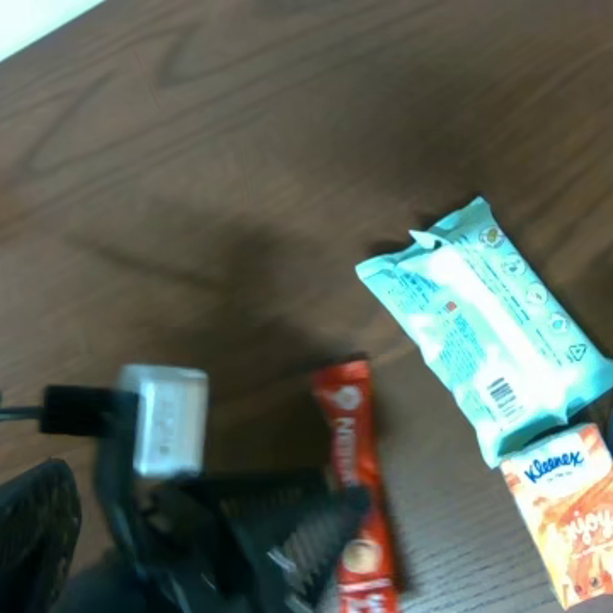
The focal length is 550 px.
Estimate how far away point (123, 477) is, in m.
0.204
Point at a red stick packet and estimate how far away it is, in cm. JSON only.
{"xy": [341, 390], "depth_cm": 33.0}
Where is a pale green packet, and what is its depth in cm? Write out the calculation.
Position in the image: (518, 365)
Edge pixels: (427, 231), (560, 425)
Apparent size = √((560 − 427)² + (425 − 231)²) = 235 px
Physical size ≈ 12.6 cm
Distance from the camera = focal length × physical size ÷ apparent size = 550 × 12.6 ÷ 235 = 29.5 cm
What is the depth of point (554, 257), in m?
0.318
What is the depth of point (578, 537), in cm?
26.0
